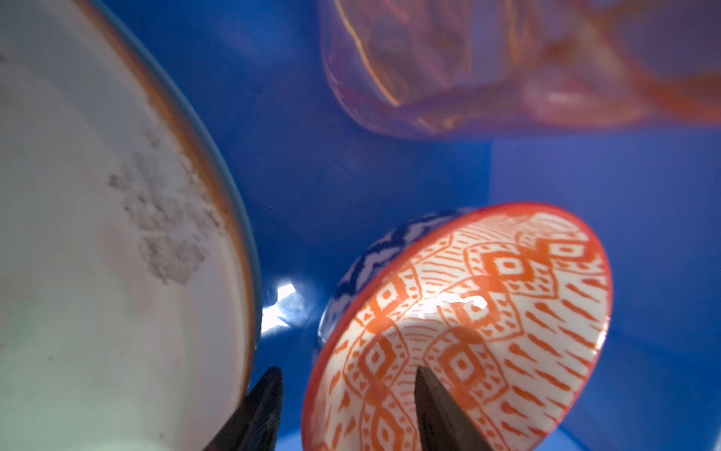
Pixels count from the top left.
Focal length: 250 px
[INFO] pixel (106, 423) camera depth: 0.08 m
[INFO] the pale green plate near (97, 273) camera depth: 0.07 m
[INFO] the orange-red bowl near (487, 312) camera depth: 0.13 m
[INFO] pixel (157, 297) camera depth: 0.07 m
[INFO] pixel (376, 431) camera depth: 0.11 m
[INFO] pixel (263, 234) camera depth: 0.11 m
